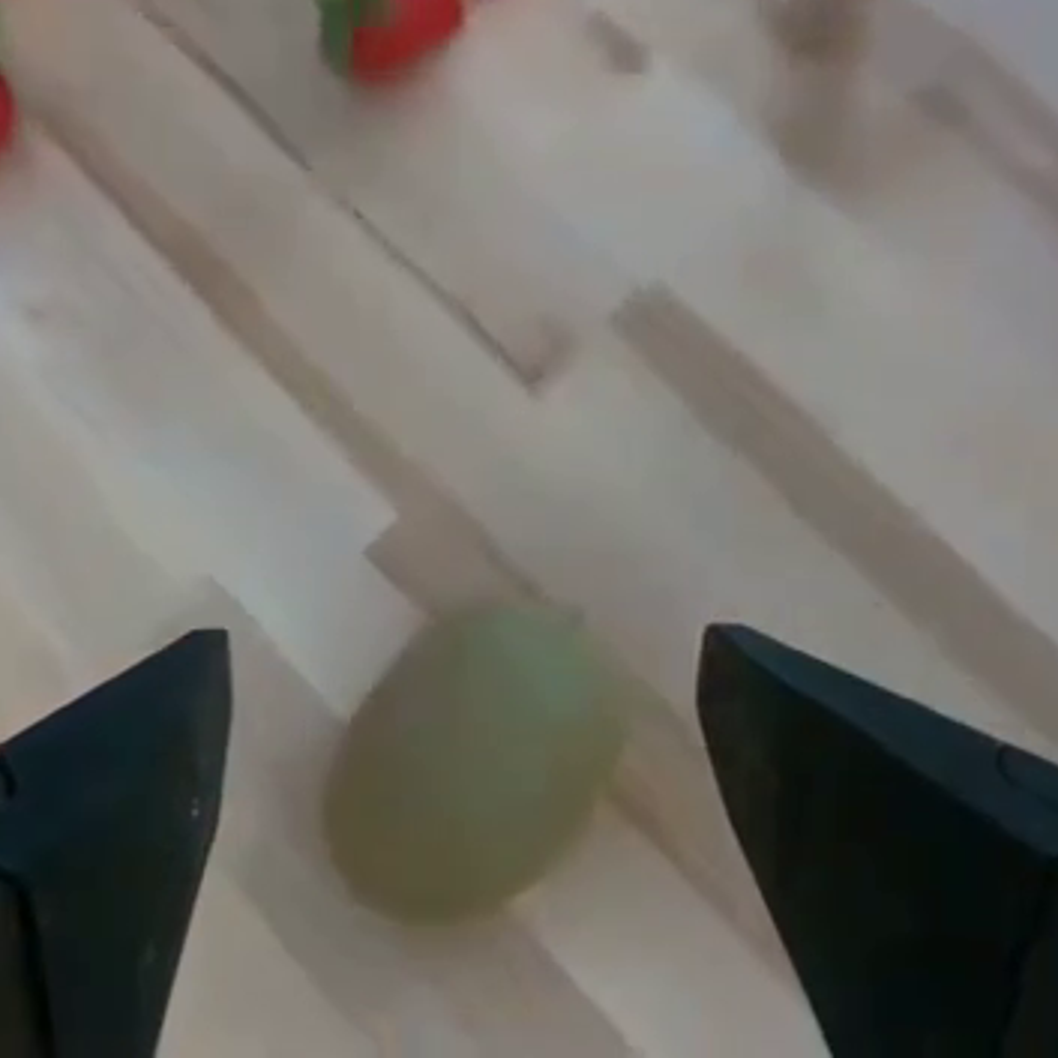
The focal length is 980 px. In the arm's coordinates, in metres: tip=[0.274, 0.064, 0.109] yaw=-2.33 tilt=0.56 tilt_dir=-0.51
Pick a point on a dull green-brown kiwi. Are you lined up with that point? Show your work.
Dull green-brown kiwi: pixel (472, 756)
Going straight down, the gripper lands at: (517, 686)
Error right in the picture ~ -0.008 m
Error up in the picture ~ -0.013 m
Picture right, in the arm's axes = (cos(yaw), sin(yaw)) = (cos(-2.33), sin(-2.33)) = (-0.688, -0.725)
Picture up, in the arm's axes = (-sin(yaw), cos(yaw)) = (0.725, -0.688)
Move = error right * picture right + error up * picture up = -0.008 * (-0.688, -0.725) + (-0.013) * (0.725, -0.688) = (-0.004, 0.015) m
Goal = tip + move = (0.274, 0.064) + (-0.004, 0.015) = (0.270, 0.079) m
Length of the move = sqrt((-0.004)**2 + 0.015**2) = 0.016 m
Lined up (within 0.02 m)? 0.016 < 0.02, so yes
